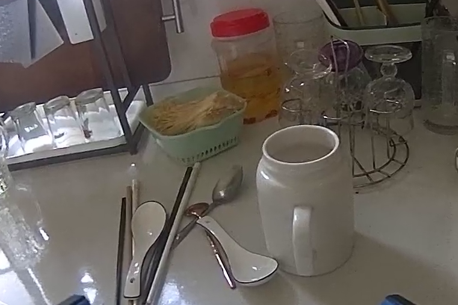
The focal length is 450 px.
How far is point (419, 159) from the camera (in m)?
0.55
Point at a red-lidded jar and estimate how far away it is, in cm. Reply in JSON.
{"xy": [244, 44], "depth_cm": 65.3}
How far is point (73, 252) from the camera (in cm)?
51.8
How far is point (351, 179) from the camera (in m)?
0.39
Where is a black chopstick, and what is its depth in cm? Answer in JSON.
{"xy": [120, 251], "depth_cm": 50.4}
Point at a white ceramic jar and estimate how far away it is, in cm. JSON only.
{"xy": [304, 177], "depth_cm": 36.5}
